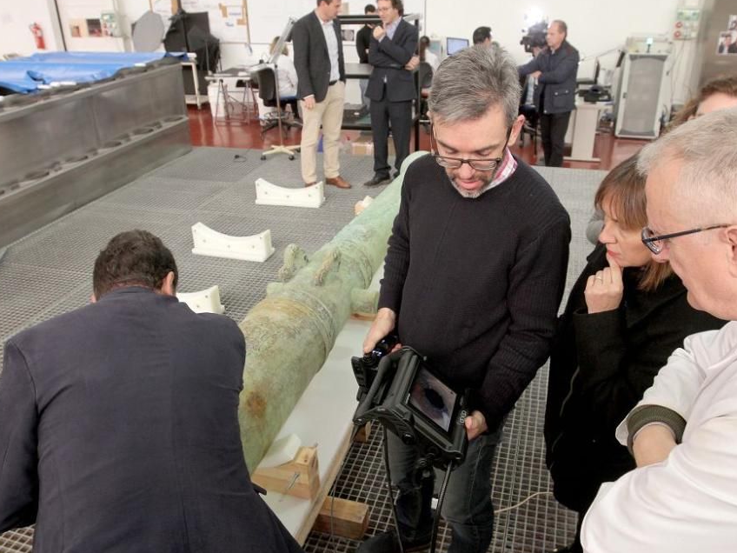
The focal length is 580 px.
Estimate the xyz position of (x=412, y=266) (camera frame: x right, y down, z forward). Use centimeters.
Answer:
(12, -3, 162)

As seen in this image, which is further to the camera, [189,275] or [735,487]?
[189,275]

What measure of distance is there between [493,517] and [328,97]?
4.51 metres

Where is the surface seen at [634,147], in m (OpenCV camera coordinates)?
(3.41, -1.66, 7.44)

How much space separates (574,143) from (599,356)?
619cm

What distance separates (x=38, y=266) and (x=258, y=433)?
3063 millimetres

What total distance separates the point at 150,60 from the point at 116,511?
5.94 meters

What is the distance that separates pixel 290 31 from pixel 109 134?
201 centimetres

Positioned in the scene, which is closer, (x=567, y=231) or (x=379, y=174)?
(x=567, y=231)

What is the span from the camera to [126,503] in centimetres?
119

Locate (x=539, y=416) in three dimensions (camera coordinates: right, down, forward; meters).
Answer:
(0.78, 0.63, 2.63)

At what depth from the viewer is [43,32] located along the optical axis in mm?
10104

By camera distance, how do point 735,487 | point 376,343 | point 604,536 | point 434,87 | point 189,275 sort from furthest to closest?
point 189,275, point 376,343, point 434,87, point 604,536, point 735,487

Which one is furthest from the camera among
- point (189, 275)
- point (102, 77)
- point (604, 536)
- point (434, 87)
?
point (102, 77)

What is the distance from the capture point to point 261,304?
2380mm

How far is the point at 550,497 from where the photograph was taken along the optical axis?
2221 mm

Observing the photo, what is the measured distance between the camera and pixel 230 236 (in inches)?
165

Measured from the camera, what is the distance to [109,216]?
499cm

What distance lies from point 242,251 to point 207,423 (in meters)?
2.94

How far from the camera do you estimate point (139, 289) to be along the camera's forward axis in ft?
4.54

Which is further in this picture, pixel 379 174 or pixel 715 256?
pixel 379 174

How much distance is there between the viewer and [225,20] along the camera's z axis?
945cm

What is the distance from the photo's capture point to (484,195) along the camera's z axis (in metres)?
1.46
